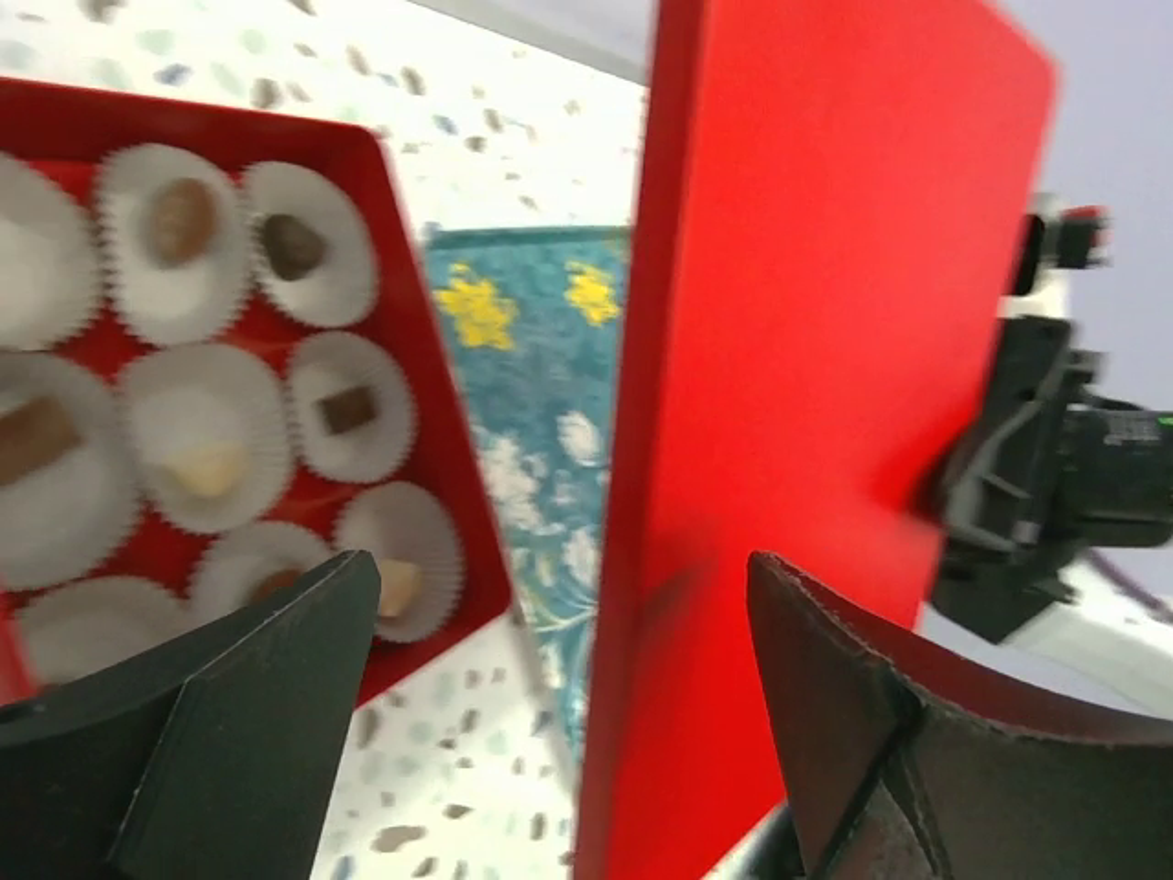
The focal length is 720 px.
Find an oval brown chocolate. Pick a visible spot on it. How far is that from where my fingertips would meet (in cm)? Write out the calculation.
Where the fingertips would meet: pixel (558, 563), depth: about 14.8 cm
Oval brown chocolate: pixel (180, 219), depth: about 30.4 cm
Ahead = object depth - fingertip depth = 30.4 - 14.8 = 15.6 cm
Right of the fingertips: about -17.1 cm
Down from the fingertips: about -12.2 cm
Distance = sqrt(ahead^2 + right^2 + down^2) = sqrt(15.6^2 + (-17.1)^2 + (-12.2)^2) = 26.2 cm
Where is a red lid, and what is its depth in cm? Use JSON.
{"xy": [840, 160], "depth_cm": 15.5}
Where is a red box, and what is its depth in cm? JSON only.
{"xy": [55, 127], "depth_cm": 25.7}
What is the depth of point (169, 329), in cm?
30.1
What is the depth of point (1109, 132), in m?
0.682
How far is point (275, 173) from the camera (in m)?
0.333
